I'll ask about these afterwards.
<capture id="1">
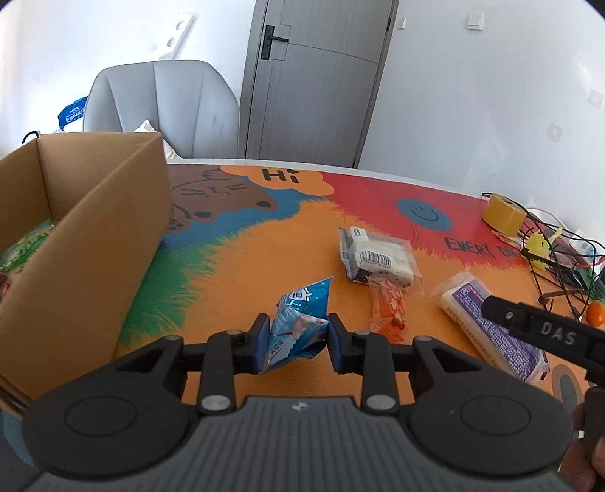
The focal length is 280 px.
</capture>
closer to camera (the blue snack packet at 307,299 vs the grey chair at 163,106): the blue snack packet
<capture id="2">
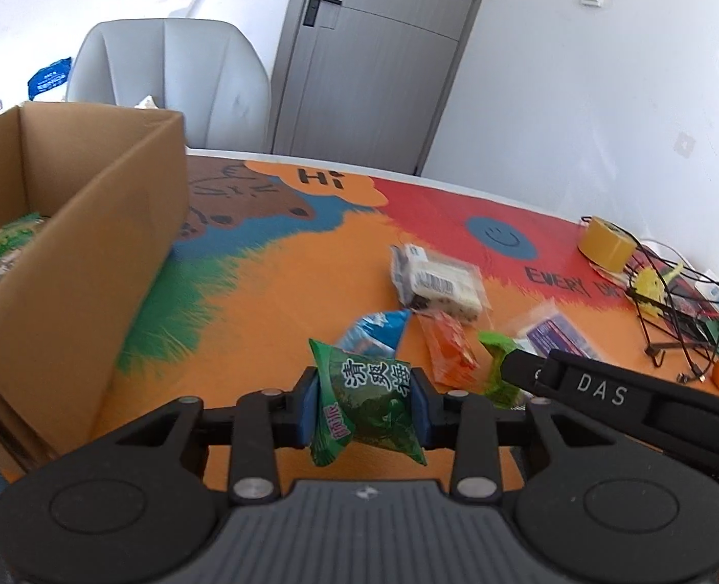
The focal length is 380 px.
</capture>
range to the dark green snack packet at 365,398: 5.2 in
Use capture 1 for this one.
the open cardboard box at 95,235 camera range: 4.4 in
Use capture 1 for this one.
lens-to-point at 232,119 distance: 29.5 in
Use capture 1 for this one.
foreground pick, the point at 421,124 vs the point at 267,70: the point at 421,124
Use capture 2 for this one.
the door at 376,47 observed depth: 60.7 in
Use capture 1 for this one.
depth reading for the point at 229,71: 56.1 in
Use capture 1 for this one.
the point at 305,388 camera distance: 6.3 in
